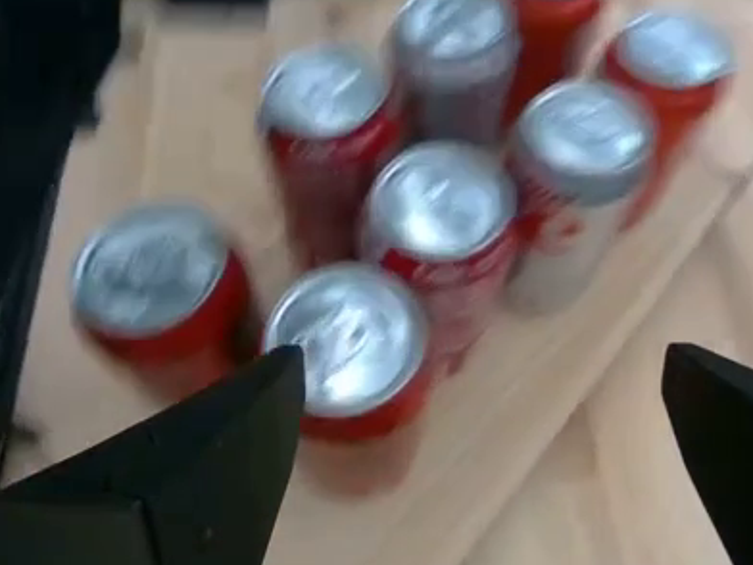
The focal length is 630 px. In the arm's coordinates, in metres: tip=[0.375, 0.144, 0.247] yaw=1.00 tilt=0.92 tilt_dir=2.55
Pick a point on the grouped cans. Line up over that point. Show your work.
Grouped cans: pixel (438, 220)
Where the gripper would land: (437, 544)
Offset right in the image: about -0.005 m
Offset up in the image: about 0.099 m
Image right, in the arm's axes = (cos(yaw), sin(yaw)) = (cos(1.00), sin(1.00)) = (0.540, 0.841)
Image up, in the arm's axes = (-sin(yaw), cos(yaw)) = (-0.841, 0.540)
Move = offset right * image right + offset up * image up = -0.005 * (0.540, 0.841) + 0.099 * (-0.841, 0.540) = (-0.086, 0.049) m
Goal = tip + move = (0.375, 0.144) + (-0.086, 0.049) = (0.289, 0.193) m
Length of the move = sqrt((-0.086)^2 + 0.049^2) = 0.099 m
Lined up already (within 0.02 m)? 0.099 >= 0.02, so no
